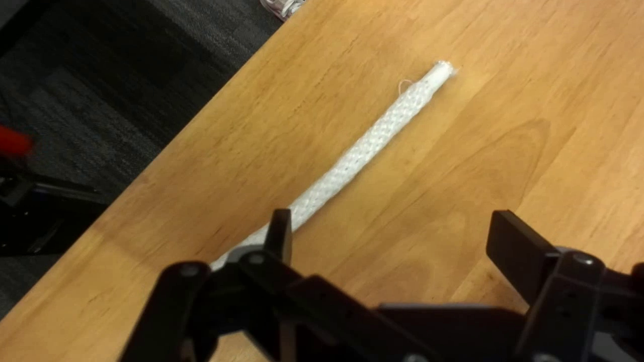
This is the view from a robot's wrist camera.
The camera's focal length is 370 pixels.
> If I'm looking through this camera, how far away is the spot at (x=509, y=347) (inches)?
That's 3.2 inches.
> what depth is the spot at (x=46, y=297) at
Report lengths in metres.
0.244 metres or so.
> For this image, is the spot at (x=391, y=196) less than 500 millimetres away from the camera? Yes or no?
yes
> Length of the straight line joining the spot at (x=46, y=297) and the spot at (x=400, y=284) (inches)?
Approximately 9.4 inches.
